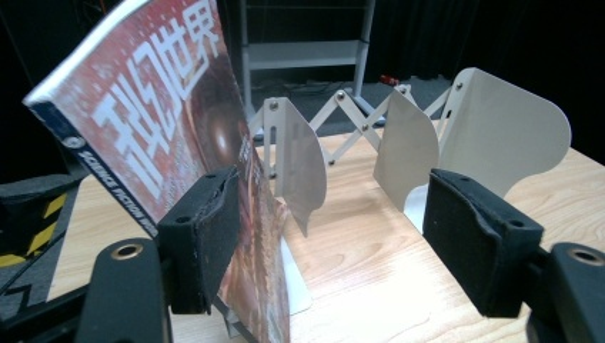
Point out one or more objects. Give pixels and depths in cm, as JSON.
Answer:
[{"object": "folding book rack", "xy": [421, 135], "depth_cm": 31.7}, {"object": "magazine", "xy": [164, 113], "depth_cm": 15.2}]

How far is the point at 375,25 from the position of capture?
2.11 metres

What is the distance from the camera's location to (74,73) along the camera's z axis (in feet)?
0.31

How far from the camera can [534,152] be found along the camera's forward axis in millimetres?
319

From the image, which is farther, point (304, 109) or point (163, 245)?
point (304, 109)

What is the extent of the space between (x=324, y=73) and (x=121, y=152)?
227.6 cm

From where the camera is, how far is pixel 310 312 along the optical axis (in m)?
0.30

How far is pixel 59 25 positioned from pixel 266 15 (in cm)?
95.6

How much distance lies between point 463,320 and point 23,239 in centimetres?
133.6

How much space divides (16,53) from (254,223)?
3.573 feet

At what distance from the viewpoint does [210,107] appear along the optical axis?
0.723ft

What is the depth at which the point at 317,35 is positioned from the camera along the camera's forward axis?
1839 millimetres

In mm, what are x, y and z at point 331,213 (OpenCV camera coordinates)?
(37, 53, 399)

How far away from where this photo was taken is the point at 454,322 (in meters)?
0.30

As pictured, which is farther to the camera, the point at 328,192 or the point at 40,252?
the point at 40,252

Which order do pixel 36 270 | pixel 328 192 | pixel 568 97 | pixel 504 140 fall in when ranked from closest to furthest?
pixel 504 140, pixel 328 192, pixel 36 270, pixel 568 97

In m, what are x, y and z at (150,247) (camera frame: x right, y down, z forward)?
(-0.032, 0.016, 0.065)

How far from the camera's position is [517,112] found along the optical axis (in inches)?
12.85
